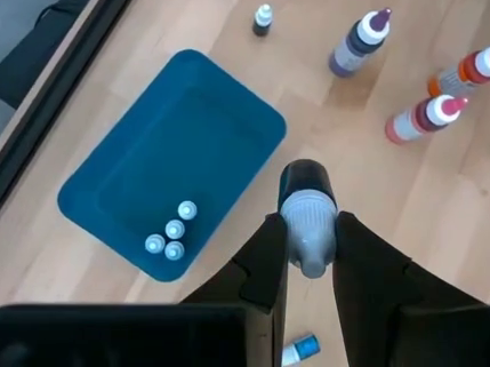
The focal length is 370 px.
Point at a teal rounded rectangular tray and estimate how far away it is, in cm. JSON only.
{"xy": [208, 116], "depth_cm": 40.7}
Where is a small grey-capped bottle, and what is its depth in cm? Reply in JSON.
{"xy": [307, 213], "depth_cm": 10.2}
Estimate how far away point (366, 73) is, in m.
0.45
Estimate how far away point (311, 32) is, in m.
0.45
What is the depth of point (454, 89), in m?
0.43
